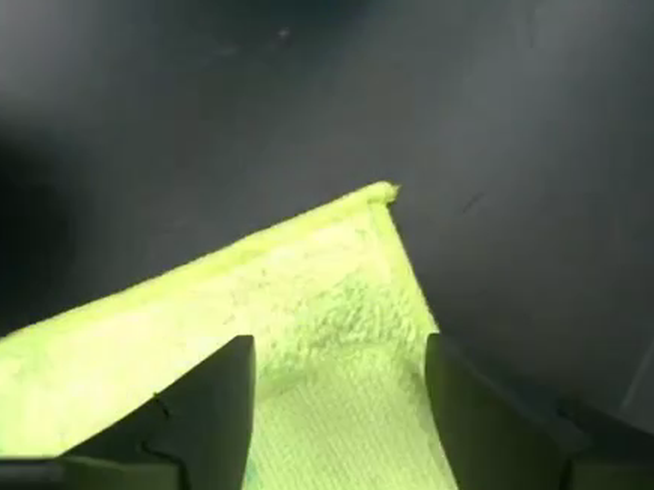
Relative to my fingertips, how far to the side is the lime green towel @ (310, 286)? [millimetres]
left 7 mm
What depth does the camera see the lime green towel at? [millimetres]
127 mm
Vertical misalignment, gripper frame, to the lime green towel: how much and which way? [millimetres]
up 9 mm
